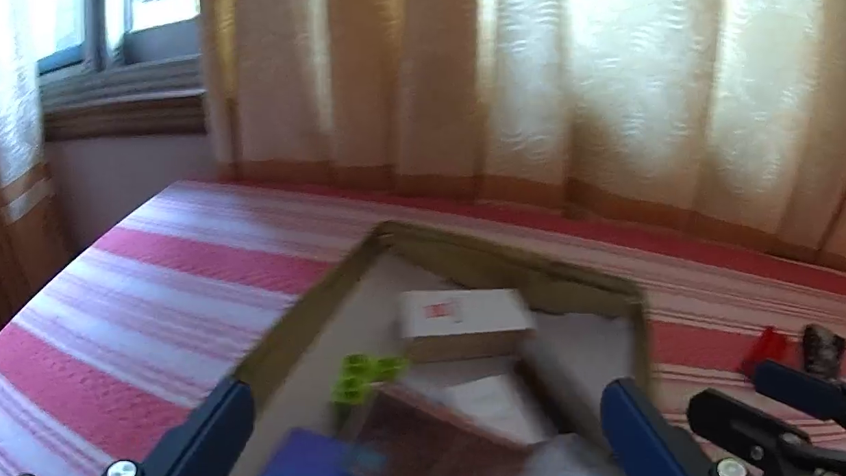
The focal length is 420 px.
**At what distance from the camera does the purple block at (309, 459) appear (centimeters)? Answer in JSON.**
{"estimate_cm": 16.8}

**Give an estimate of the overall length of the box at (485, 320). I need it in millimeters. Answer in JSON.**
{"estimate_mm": 81}

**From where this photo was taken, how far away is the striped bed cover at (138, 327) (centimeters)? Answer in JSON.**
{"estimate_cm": 25.7}

